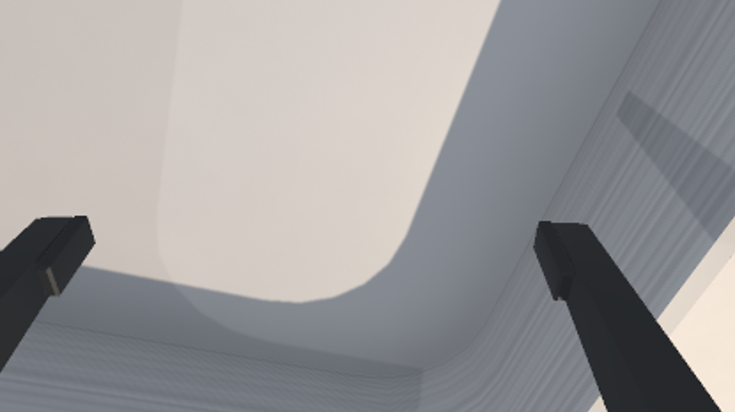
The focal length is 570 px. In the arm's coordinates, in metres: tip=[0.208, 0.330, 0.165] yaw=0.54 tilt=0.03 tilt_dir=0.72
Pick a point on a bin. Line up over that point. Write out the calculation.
Bin: at (346, 68)
Spot straight below the gripper: (329, 77)
Offset right in the image ≈ 0.005 m
Offset up in the image ≈ 0.003 m
Image right, in the arm's axes = (cos(yaw), sin(yaw)) = (cos(0.54), sin(0.54)) = (0.858, 0.514)
Image up, in the arm's axes = (-sin(yaw), cos(yaw)) = (-0.514, 0.858)
Move = offset right × image right + offset up × image up = 0.005 × (0.858, 0.514) + 0.003 × (-0.514, 0.858) = (0.003, 0.005) m
New position = tip + move = (0.208, 0.330) + (0.003, 0.005) = (0.211, 0.335) m
Distance to move = √(0.003² + 0.005²) = 0.006 m
Lined up before the move (within 0.02 m)? 0.006 < 0.02, so yes
